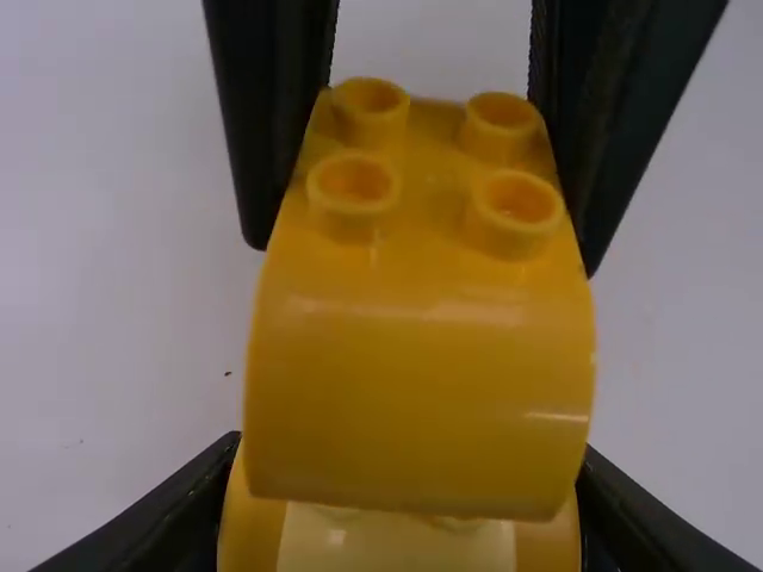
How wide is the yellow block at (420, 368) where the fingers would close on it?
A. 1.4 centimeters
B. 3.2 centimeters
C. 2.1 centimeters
B. 3.2 centimeters
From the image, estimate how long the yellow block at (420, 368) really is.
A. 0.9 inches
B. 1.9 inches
B. 1.9 inches
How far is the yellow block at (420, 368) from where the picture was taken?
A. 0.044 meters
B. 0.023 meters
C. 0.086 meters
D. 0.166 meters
A. 0.044 meters
